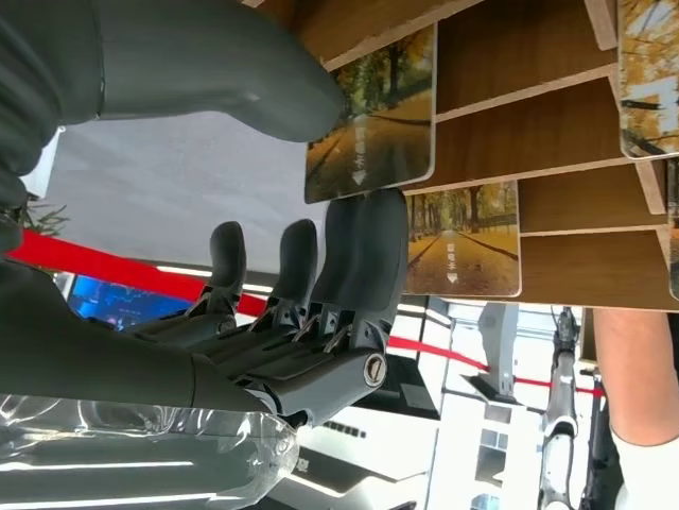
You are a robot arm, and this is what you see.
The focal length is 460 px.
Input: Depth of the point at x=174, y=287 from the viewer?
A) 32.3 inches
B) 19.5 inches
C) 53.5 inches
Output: A)
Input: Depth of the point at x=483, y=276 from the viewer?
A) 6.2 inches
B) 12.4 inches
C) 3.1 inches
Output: A)
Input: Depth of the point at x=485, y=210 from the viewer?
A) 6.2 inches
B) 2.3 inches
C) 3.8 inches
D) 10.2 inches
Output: A)
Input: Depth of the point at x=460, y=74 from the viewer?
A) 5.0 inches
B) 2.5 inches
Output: A)
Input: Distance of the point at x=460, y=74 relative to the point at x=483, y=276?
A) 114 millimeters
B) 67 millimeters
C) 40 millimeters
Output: B)
